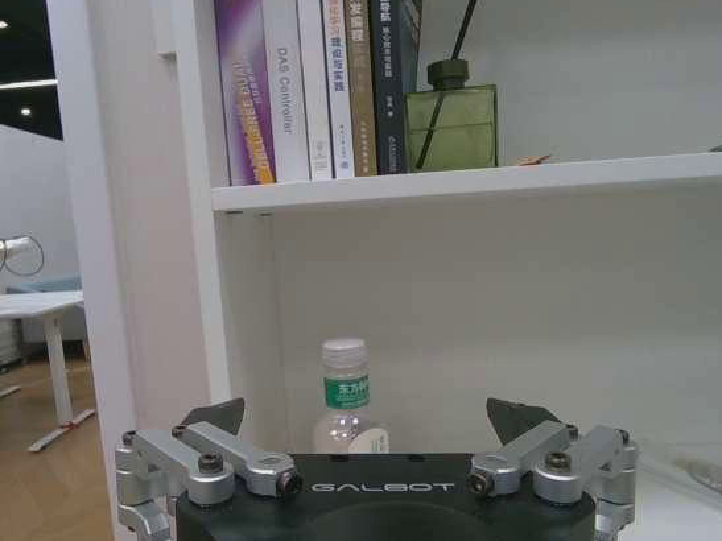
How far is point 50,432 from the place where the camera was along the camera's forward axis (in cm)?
281.3

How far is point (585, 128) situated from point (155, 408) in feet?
2.176

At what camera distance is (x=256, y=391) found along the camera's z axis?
52.1cm

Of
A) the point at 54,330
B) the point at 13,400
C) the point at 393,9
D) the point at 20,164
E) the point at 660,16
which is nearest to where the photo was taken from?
the point at 393,9

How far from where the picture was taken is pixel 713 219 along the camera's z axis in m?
0.645

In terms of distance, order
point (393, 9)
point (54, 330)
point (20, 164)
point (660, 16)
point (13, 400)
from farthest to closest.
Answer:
1. point (20, 164)
2. point (13, 400)
3. point (54, 330)
4. point (660, 16)
5. point (393, 9)

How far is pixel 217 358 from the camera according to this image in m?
0.428

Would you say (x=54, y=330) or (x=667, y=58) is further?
(x=54, y=330)

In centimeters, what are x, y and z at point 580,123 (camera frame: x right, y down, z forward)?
(26.3, -17.7, 64.0)

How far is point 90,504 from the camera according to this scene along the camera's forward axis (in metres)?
2.020

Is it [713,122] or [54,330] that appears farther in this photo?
[54,330]

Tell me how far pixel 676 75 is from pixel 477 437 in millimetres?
503

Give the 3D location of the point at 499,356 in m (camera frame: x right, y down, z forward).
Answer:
(0.177, 0.111, 0.667)

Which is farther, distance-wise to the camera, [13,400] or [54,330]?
[13,400]

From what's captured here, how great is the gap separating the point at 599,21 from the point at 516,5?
99 mm

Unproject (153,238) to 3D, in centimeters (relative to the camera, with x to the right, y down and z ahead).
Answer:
(-27.4, -4.3, 67.4)

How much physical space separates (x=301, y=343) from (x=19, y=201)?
4713 mm

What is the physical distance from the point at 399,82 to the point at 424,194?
0.112m

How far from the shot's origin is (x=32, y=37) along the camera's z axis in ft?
17.576

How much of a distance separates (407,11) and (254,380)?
0.414 meters

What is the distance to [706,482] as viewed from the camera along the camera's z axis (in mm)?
548

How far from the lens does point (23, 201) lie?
4396 mm

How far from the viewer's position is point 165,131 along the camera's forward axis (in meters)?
0.661
